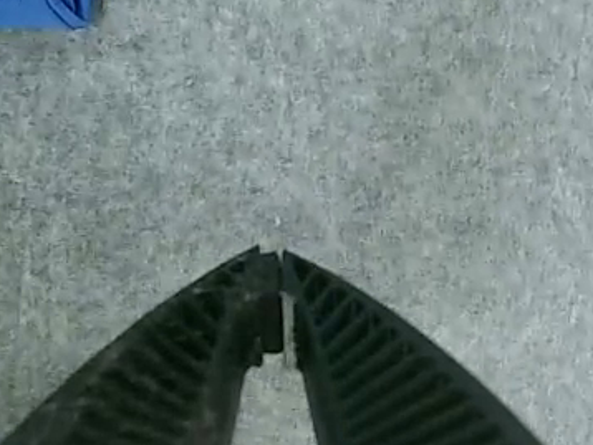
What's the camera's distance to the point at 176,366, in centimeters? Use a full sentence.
The camera is separated from the point at 176,366 by 10.7 cm.
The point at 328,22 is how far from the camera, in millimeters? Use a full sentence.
In this image, the depth of the point at 328,22 is roughly 280 mm.
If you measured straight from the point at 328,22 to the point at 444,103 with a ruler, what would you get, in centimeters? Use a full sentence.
The point at 328,22 and the point at 444,103 are 6.0 cm apart.
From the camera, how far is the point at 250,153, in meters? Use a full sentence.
Measured from the camera, the point at 250,153 is 0.273 m away.
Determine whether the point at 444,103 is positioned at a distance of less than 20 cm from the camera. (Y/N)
N
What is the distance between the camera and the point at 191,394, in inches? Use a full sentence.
The z-distance from the camera to the point at 191,394 is 4.0 in.
